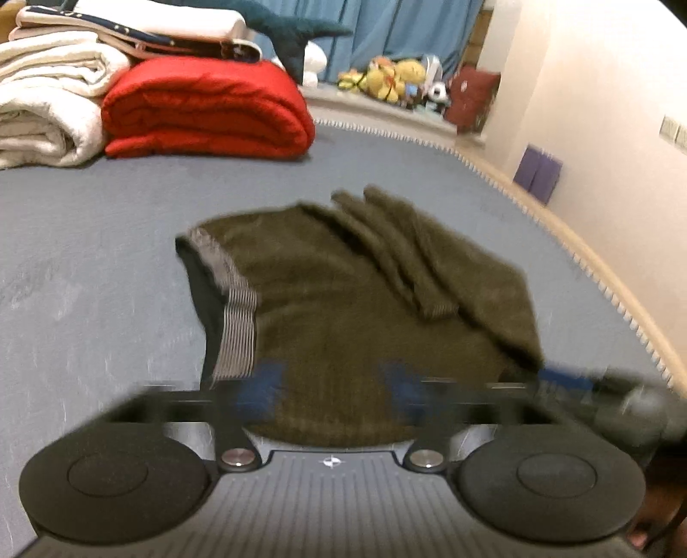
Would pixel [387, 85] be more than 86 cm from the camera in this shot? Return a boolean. True
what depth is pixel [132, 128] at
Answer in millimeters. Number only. 627
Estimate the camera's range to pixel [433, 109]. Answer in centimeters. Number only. 140
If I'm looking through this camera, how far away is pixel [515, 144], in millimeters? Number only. 1370
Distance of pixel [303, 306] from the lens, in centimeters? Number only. 39
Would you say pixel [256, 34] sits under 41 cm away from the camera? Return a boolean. False
